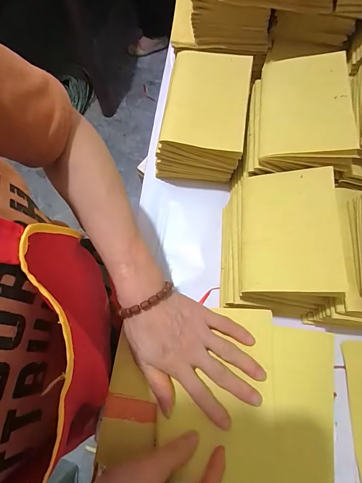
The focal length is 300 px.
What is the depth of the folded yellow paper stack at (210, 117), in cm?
46.0
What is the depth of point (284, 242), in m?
0.34
